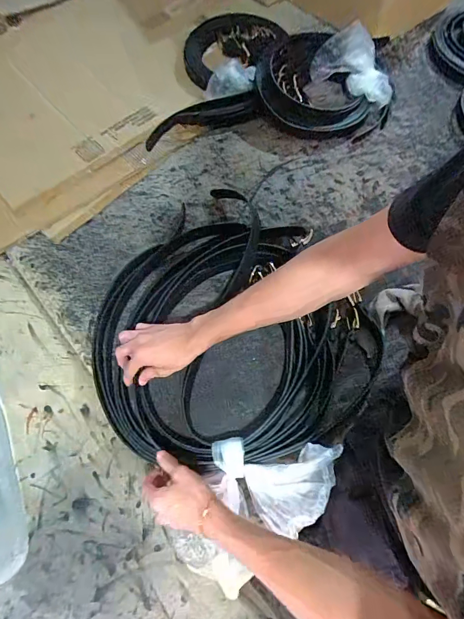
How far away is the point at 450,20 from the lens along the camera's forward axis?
1.084 meters

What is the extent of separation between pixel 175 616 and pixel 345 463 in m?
0.318

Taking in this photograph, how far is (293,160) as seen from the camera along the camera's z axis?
852 mm

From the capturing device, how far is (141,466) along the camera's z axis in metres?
0.572

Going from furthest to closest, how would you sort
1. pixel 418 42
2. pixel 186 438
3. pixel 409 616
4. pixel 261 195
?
1. pixel 418 42
2. pixel 261 195
3. pixel 186 438
4. pixel 409 616

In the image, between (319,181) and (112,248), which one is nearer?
(112,248)

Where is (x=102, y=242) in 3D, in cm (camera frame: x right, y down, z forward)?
(-27.3, -14.0, 74.8)

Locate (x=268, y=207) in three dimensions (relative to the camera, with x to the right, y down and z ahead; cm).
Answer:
(8.1, -22.4, 78.5)

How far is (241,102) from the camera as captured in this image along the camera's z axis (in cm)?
91.6

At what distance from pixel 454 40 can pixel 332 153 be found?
613mm

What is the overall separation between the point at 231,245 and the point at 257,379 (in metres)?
0.255

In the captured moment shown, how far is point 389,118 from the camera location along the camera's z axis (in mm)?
887

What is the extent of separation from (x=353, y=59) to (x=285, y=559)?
1.083m

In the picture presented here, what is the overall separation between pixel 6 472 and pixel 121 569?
228mm

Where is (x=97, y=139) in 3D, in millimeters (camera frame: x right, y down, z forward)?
(-320, -404, 847)

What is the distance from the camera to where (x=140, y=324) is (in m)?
0.568

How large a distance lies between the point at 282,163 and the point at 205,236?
0.296m

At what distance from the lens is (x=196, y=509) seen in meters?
0.433

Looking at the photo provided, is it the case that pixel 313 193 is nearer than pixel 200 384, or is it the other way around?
pixel 200 384

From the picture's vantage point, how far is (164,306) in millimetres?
687

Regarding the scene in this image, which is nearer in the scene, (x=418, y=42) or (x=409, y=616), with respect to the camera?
(x=409, y=616)

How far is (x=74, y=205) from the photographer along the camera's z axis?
31.74 inches

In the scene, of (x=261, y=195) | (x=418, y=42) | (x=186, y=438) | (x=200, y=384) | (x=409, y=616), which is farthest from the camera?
(x=418, y=42)
